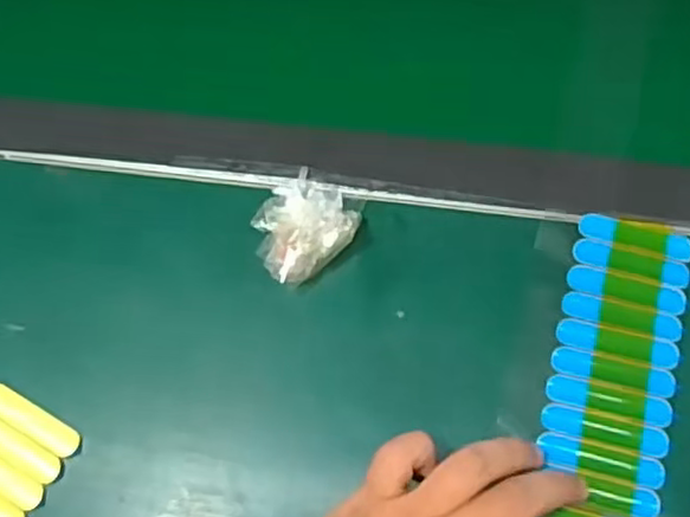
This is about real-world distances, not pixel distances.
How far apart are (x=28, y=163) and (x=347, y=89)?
43.1 cm

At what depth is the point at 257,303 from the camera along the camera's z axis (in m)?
0.420

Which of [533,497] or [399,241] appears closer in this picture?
[533,497]

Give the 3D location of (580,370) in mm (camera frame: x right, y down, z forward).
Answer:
(123, 59, 393)

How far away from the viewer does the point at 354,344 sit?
16.16 inches

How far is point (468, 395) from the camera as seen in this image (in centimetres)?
39.5

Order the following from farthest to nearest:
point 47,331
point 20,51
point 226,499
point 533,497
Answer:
1. point 20,51
2. point 47,331
3. point 226,499
4. point 533,497

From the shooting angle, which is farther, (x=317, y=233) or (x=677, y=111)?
(x=677, y=111)

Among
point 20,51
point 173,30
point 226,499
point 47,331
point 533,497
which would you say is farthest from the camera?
point 173,30

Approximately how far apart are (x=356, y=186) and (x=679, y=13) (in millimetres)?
220

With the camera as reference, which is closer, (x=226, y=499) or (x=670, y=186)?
(x=226, y=499)

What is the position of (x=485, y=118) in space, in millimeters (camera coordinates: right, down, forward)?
(159, -158, 853)

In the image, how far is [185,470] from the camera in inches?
15.25

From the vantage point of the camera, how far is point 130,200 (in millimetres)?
440

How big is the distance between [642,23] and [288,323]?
27.7 cm

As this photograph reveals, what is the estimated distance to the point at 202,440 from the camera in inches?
15.50

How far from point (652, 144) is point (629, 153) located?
15 millimetres

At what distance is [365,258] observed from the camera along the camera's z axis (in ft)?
1.402

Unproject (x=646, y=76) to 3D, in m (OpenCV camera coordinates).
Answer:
(0.180, -0.108, 0.450)

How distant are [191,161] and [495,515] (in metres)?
0.266

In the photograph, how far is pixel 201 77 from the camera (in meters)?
0.728

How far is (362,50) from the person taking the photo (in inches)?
31.91

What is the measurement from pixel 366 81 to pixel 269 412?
0.507m
